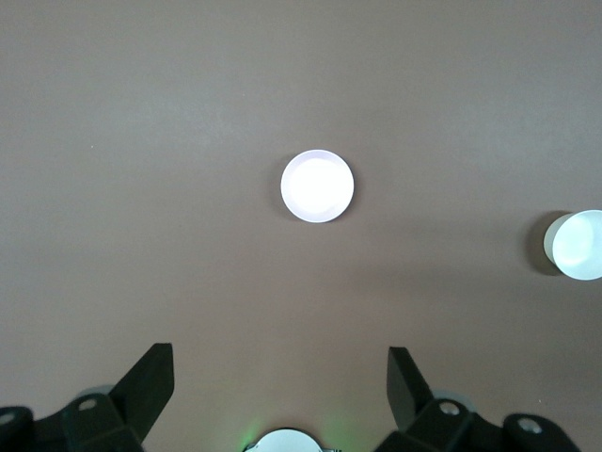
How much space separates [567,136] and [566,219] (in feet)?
0.474

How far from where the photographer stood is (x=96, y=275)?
26.94 inches

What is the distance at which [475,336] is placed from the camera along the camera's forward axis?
67.8 centimetres

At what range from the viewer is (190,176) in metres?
0.649

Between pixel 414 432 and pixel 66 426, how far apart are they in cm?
9.1

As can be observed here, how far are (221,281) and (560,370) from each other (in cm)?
66.0

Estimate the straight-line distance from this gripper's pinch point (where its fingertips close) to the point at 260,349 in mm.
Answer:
564

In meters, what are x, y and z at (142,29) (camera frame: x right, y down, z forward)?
(-0.273, -0.339, 0.611)

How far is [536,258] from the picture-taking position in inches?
25.65

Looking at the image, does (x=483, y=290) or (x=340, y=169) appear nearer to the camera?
(x=340, y=169)

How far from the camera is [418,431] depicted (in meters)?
0.092

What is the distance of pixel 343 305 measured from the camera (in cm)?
67.8

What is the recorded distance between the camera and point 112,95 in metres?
0.630

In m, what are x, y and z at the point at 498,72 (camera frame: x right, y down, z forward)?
(0.324, -0.264, 0.604)

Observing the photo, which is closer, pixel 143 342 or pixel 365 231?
pixel 365 231

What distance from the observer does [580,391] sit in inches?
27.08

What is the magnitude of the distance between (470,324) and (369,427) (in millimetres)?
284

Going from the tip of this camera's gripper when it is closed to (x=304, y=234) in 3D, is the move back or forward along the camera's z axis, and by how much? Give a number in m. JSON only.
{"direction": "forward", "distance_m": 0.495}

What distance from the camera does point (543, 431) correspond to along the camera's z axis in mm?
92

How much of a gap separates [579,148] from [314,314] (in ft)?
1.789

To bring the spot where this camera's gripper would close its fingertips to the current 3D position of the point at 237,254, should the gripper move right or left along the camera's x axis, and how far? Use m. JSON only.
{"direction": "left", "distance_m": 0.111}

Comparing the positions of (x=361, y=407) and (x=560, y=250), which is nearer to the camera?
(x=560, y=250)

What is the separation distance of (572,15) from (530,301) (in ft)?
1.590

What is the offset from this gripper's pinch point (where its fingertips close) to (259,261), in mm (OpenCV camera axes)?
(-72, -5, 506)

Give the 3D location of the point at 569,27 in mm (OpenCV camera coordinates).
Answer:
(432, -329, 590)
